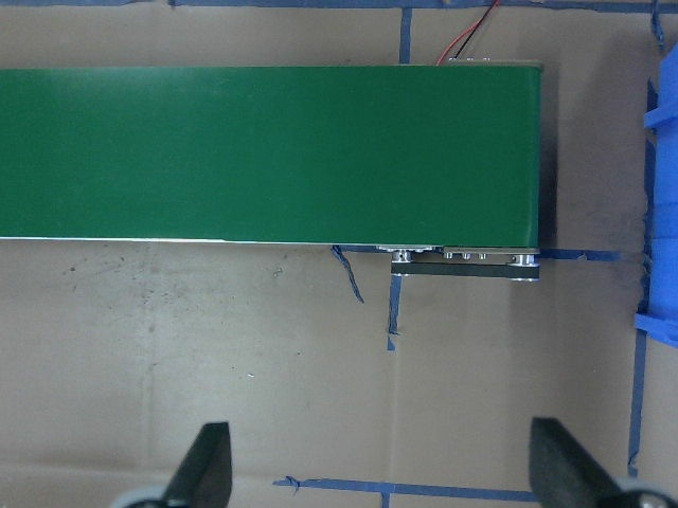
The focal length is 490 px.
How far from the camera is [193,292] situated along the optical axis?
0.498m

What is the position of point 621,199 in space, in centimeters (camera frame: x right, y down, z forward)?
(26.9, -5.4, 47.1)

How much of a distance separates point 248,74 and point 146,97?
0.090 metres

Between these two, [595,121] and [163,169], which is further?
[595,121]

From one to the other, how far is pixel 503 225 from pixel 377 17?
240 mm

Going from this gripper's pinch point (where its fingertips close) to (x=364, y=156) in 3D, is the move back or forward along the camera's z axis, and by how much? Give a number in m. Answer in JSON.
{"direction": "forward", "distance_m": 0.250}

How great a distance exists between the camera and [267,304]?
0.494 meters

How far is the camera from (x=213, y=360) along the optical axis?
1.640ft

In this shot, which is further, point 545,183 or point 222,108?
point 545,183

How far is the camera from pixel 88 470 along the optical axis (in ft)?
1.672

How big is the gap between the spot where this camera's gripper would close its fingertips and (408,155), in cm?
28.9

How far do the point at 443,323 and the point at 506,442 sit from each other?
0.135 meters

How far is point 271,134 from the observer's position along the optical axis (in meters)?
0.415

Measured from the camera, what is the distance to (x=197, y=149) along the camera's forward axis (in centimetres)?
42.0

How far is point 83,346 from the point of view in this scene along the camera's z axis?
50.5cm

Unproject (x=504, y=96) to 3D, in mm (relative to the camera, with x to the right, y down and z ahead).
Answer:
(135, -130, 403)

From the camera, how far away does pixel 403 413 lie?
1.615 ft

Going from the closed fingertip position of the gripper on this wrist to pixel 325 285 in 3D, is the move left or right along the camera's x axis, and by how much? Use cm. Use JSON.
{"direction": "left", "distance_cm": 2.7}

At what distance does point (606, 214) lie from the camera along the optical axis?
472 mm

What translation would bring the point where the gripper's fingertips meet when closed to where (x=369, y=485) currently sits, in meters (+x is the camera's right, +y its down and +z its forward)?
(0.017, 0.174, 0.335)

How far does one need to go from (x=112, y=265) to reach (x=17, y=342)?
0.131 metres

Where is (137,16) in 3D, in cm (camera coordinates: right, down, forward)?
(-20.3, -23.9, 48.9)

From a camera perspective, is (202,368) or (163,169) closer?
(163,169)

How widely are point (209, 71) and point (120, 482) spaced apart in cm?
41.9

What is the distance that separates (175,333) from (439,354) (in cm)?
26.7
